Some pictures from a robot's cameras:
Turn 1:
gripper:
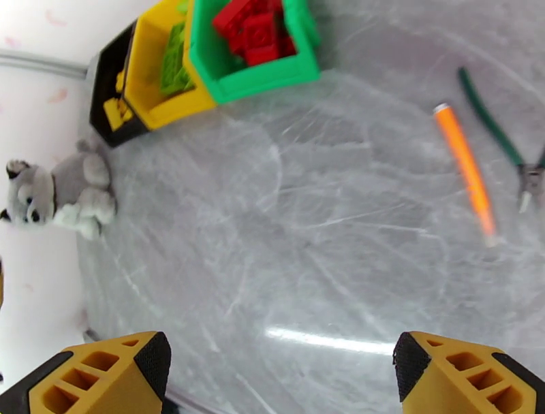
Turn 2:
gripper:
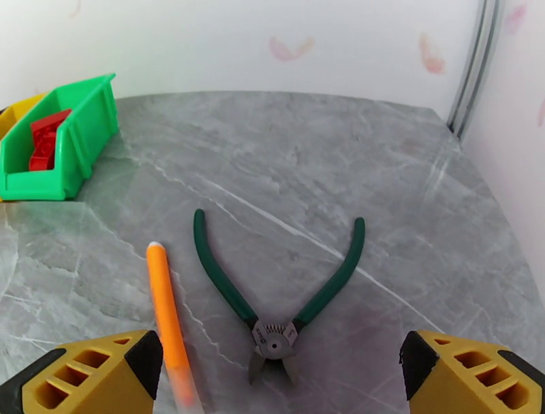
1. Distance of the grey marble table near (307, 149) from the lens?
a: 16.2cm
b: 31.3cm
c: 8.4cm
b
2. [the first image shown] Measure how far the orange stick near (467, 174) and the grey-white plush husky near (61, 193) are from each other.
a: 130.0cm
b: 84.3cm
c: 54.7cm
c
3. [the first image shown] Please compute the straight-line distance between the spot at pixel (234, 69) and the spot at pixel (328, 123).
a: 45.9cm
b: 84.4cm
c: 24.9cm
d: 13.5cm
d
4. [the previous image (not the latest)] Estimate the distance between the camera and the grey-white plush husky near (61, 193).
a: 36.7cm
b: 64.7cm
a
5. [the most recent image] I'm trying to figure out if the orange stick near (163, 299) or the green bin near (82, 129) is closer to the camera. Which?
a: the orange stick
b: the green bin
a
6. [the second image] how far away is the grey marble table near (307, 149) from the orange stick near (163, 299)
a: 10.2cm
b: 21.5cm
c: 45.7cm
b
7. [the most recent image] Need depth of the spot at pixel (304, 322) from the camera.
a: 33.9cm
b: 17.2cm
b
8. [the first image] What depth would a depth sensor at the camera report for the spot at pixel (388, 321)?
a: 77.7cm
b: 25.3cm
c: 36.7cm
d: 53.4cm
b
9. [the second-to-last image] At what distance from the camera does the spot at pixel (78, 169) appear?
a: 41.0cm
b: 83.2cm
a
